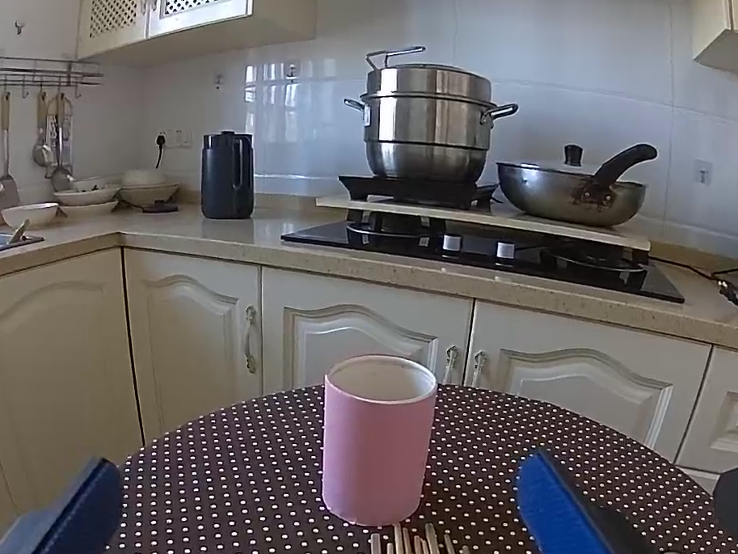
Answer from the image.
If y coordinates were measured upward from the bottom edge of the photo, which of the pink cup or the black kettle would have the smaller y? the pink cup
Comparing closeness to the camera, which of these claims is accurate: the pink cup is nearer or the black kettle is nearer? the pink cup is nearer
Which half of the frame is the worse place to drop a tool that must not touch the steel pot at (558, 193), right or left? right
To swap the black kettle and the pink cup, which way should someone at the camera slide the pink cup, left or right? left
If the arm drove the camera straight at either of the black kettle or the pink cup at the same speed, which would leave less time to stop before impact? the pink cup
If the pink cup and the black kettle swapped places, would the pink cup end up farther right in the picture? no
